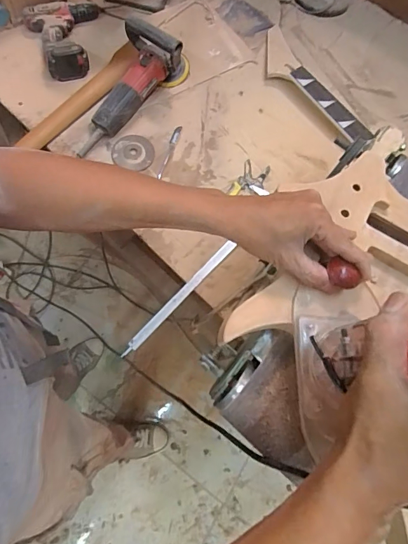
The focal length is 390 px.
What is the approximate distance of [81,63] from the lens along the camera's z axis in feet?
2.499

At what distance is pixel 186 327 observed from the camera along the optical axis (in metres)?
1.350

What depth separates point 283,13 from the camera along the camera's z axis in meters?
0.924

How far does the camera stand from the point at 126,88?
0.727 metres

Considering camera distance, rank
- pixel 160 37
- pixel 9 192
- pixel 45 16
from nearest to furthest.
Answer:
pixel 9 192 < pixel 160 37 < pixel 45 16

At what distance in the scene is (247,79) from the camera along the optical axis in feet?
2.814

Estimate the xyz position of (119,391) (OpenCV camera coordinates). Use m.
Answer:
(-0.286, 0.370, 1.337)

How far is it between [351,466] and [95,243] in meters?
1.262

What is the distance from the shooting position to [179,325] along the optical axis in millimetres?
1355

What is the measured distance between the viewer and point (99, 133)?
0.754 meters

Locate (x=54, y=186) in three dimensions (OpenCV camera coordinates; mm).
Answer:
(-141, -81, 343)

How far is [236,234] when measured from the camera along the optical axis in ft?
1.275

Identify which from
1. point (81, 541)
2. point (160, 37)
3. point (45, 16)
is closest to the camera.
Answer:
point (160, 37)

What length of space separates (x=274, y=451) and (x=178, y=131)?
23.94 inches

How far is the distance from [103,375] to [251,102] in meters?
0.949

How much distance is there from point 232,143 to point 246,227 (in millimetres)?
490

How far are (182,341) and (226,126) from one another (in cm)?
76.9

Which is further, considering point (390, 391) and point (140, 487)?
point (140, 487)

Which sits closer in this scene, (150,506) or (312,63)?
(312,63)

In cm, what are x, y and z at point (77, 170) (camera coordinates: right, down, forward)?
(-12.1, -9.7, 34.7)

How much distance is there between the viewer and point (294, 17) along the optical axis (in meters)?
0.929

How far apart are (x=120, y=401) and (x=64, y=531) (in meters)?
0.358

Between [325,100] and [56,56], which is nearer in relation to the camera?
[56,56]
